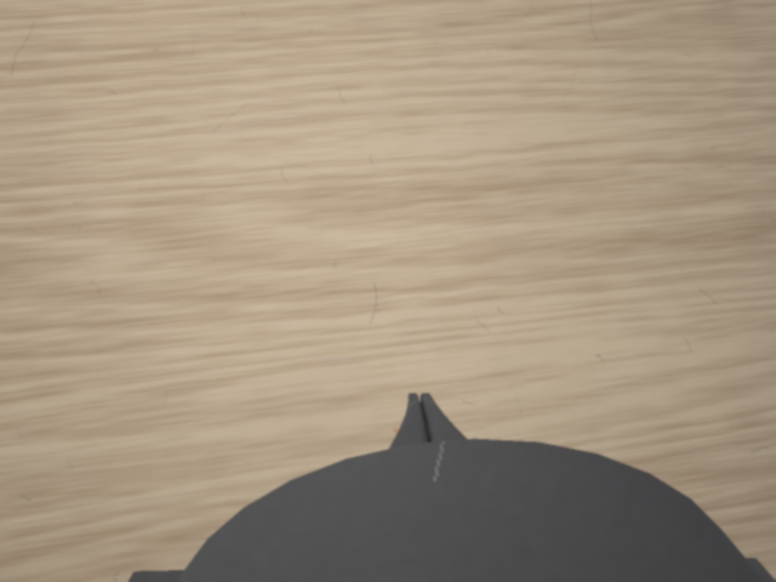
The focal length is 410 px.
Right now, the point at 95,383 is 16.7 cm from the gripper tips.
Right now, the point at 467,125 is 19.5 cm from the gripper tips.
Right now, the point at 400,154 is 16.9 cm from the gripper tips.
